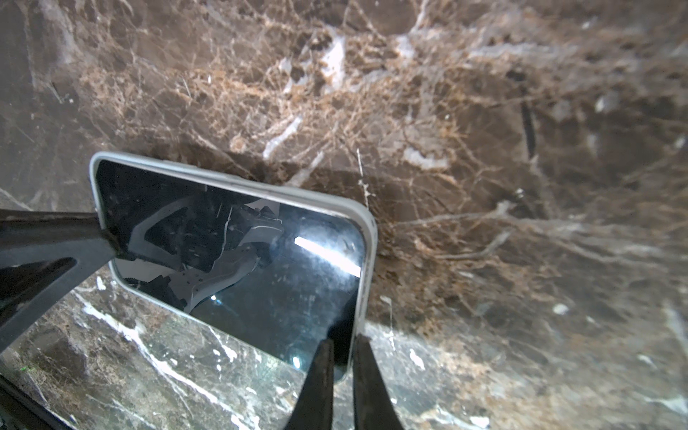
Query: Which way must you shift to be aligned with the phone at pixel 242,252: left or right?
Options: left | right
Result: left
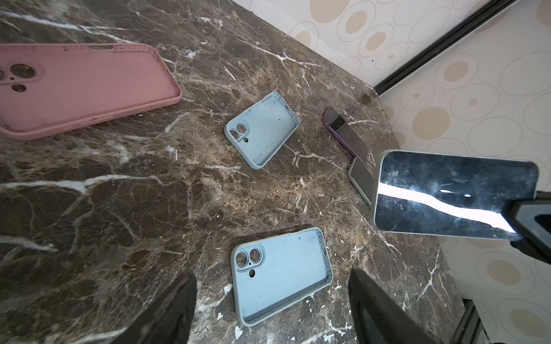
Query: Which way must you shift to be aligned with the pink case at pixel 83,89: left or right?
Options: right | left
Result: left
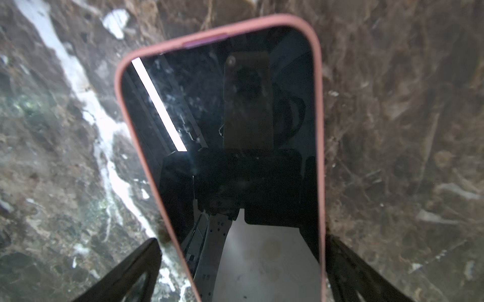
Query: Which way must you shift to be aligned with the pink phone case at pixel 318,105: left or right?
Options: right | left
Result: right
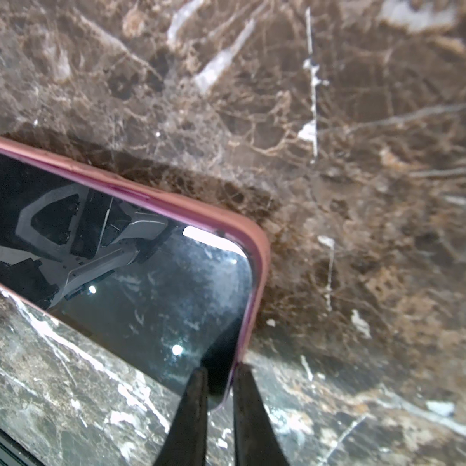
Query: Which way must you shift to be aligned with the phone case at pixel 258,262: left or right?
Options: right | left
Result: right
